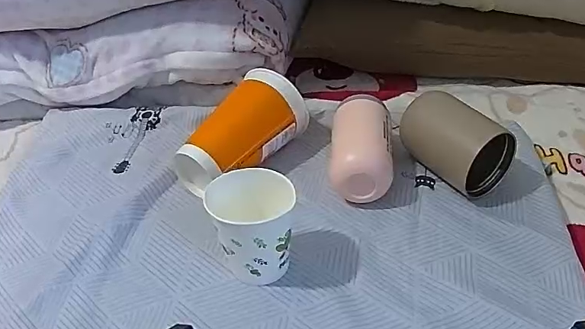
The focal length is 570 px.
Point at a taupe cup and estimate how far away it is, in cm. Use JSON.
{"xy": [461, 143], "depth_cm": 52.4}
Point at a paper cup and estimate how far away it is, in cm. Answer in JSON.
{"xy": [249, 205], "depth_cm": 45.0}
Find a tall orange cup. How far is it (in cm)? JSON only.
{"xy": [261, 113], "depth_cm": 55.2}
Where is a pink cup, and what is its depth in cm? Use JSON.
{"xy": [358, 168], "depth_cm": 51.6}
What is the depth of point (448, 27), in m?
0.707
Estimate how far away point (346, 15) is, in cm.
70.9
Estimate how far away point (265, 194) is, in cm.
45.2
